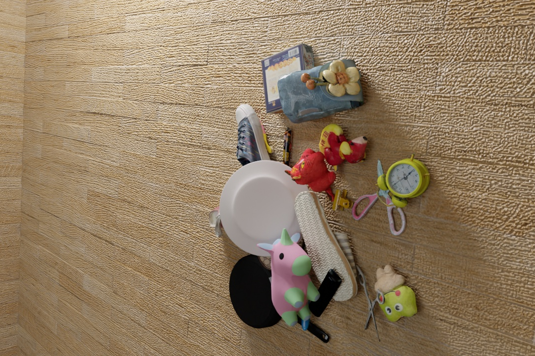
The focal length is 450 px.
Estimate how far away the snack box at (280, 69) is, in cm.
114.2
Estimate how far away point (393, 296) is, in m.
0.95
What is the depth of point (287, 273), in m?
1.02
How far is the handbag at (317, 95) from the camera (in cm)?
101.4
